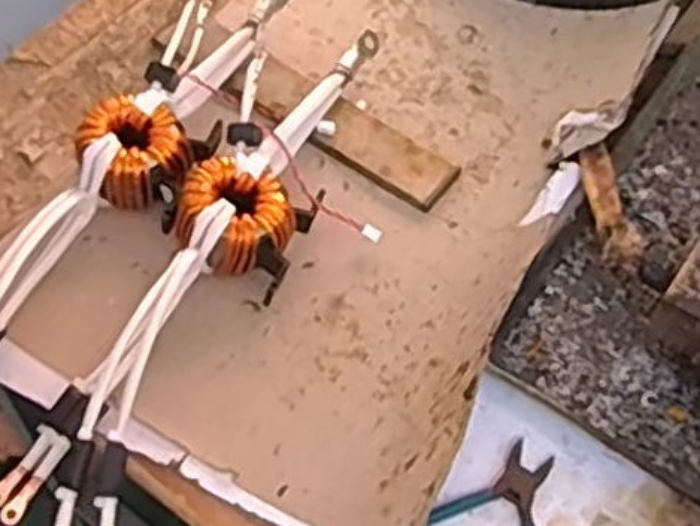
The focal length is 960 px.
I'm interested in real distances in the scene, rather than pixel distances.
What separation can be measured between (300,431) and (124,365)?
0.129 meters

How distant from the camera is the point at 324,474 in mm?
653

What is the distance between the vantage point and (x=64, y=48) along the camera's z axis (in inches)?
33.82

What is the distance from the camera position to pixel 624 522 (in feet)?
2.057

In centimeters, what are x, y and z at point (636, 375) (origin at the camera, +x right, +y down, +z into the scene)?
(20.2, 7.9, 68.1)

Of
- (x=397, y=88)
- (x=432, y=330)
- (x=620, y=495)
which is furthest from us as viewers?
(x=397, y=88)

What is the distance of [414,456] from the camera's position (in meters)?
0.623

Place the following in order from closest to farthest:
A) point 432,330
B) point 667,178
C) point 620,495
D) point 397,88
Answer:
point 620,495, point 432,330, point 667,178, point 397,88

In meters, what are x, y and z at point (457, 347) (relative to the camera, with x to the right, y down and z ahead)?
(0.076, 0.058, 0.680)

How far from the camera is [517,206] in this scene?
77.9 centimetres

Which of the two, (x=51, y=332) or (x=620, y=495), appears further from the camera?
(x=51, y=332)

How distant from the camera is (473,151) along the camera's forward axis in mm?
819

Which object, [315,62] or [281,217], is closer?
[281,217]

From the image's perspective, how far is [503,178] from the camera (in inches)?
31.51

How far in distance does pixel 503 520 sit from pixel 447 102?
38.5 cm

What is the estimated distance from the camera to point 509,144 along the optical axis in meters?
0.819

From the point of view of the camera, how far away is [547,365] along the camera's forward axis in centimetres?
68.2

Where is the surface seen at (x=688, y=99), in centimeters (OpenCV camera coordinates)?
(29.9, -14.4, 83.4)

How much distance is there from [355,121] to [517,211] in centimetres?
16.1

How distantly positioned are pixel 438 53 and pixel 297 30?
134 mm

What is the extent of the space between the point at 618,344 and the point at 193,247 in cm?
31.4

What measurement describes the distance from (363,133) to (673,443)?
0.351 m
